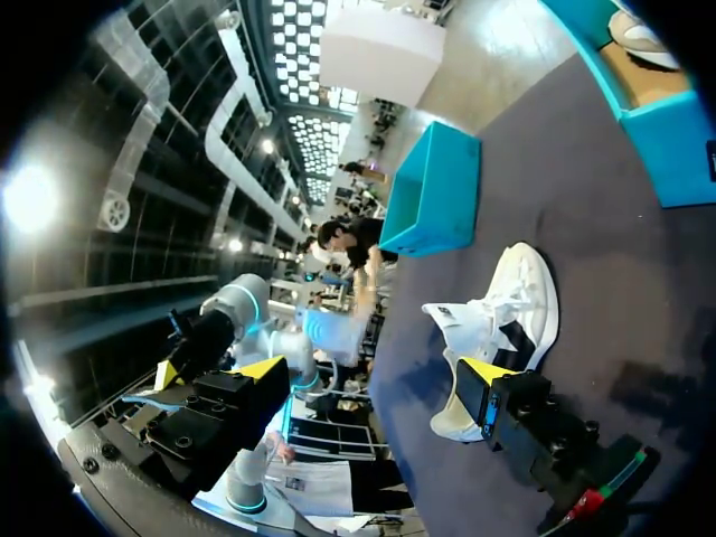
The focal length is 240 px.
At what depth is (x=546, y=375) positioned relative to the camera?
0.739ft

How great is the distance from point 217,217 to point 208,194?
0.820m

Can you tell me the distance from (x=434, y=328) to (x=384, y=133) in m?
7.197

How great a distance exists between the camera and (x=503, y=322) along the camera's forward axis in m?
0.250

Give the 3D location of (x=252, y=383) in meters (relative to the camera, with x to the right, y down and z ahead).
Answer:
(-0.045, 0.041, 0.073)

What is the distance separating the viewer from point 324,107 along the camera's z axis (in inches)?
229.70

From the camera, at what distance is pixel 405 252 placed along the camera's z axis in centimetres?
77.7

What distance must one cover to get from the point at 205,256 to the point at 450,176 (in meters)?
6.697

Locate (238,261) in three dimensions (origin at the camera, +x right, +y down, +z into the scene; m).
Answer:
(-4.296, -0.433, 6.637)

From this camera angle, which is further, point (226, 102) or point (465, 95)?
point (226, 102)

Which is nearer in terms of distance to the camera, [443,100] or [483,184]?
[483,184]

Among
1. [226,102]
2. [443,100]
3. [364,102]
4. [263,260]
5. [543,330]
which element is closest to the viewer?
[543,330]

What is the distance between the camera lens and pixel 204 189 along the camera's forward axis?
4437mm

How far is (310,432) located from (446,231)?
9.937 feet

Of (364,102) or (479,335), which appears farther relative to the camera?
(364,102)

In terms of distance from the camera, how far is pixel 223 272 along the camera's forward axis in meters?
6.146

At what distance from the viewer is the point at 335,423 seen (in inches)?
111.28

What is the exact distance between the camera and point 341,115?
6.001 meters

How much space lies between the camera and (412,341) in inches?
27.57

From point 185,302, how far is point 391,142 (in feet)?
23.510

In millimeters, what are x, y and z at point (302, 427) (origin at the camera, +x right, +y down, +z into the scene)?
(-923, 1990, 2495)

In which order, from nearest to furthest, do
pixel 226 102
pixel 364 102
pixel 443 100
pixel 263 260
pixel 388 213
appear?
pixel 388 213
pixel 443 100
pixel 226 102
pixel 364 102
pixel 263 260

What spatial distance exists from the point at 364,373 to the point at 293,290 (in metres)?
3.571
